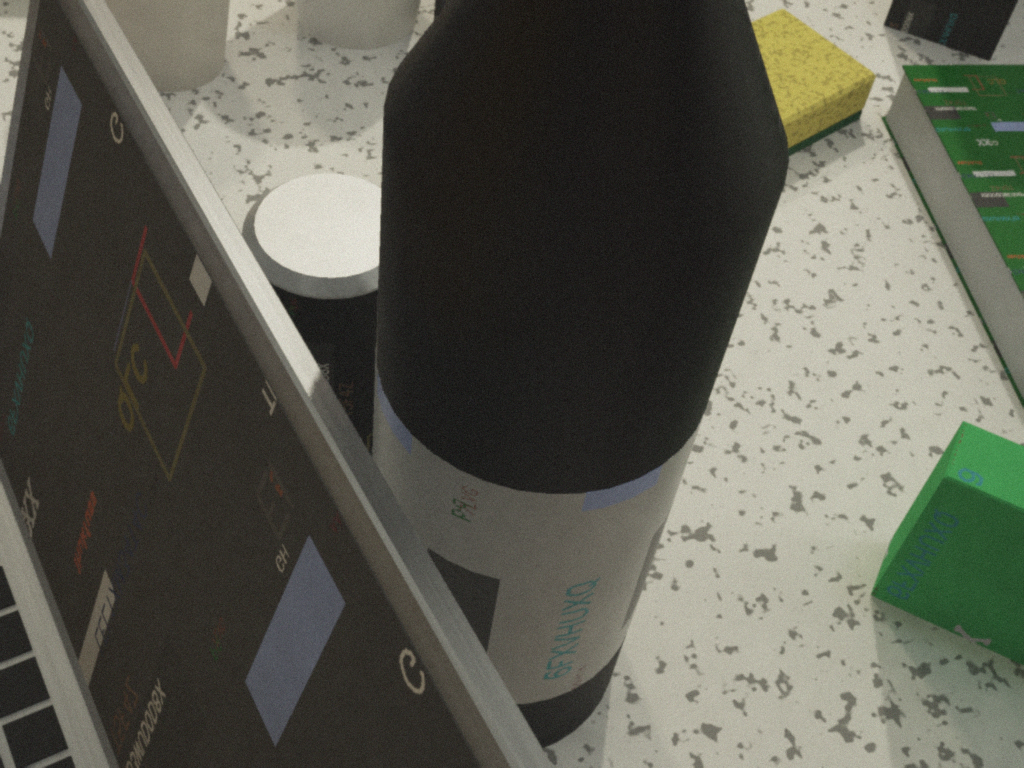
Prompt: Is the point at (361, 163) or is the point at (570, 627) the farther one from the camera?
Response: the point at (361, 163)

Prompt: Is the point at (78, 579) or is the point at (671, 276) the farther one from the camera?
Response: the point at (78, 579)

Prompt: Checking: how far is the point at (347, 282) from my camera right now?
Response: around 14.9 inches

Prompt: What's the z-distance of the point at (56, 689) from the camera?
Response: around 16.4 inches

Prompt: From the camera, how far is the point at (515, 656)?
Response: around 14.7 inches

